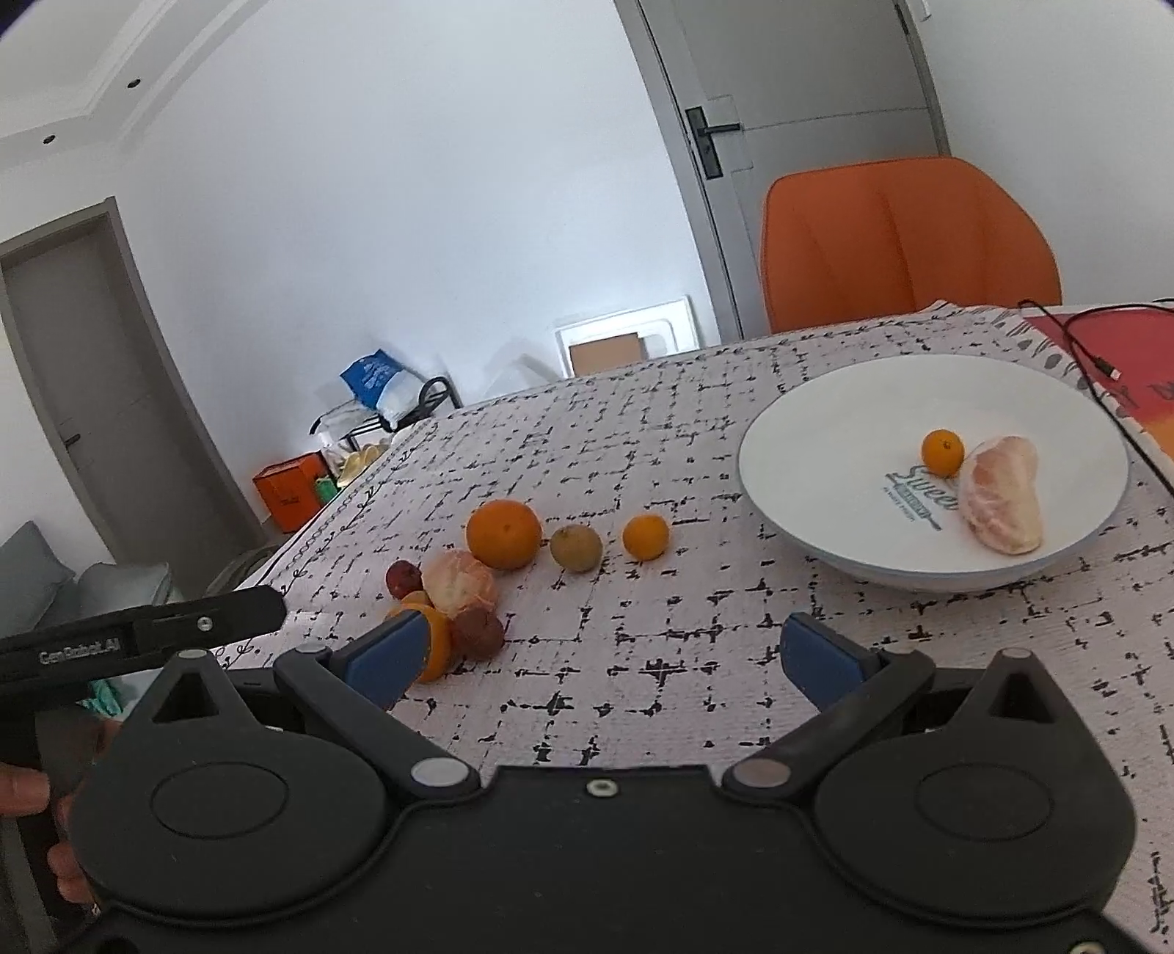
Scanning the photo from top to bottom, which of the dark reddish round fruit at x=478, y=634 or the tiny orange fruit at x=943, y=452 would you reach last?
The dark reddish round fruit
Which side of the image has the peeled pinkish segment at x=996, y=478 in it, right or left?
Right
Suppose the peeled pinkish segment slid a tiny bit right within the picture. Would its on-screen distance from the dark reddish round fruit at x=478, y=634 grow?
Yes
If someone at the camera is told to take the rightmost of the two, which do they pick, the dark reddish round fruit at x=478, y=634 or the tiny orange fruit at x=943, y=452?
The tiny orange fruit
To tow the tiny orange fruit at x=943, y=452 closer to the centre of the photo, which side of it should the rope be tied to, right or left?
Left
